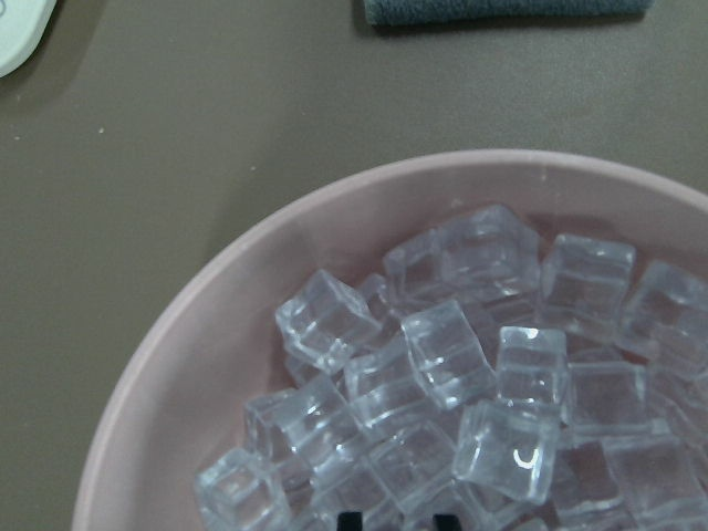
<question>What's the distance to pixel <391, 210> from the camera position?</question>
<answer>Approximately 138 mm.</answer>
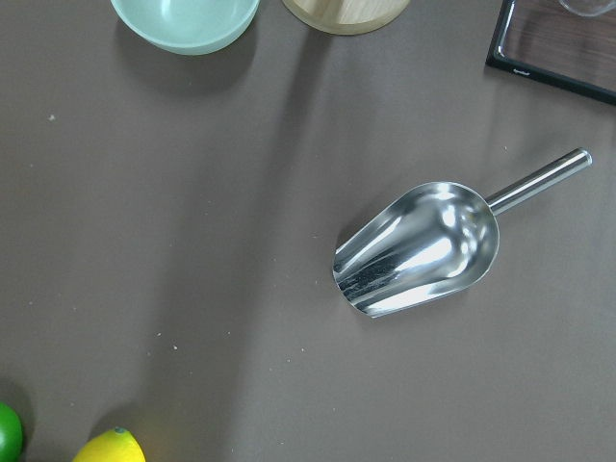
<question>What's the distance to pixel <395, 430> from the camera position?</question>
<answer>Approximately 412 mm.</answer>
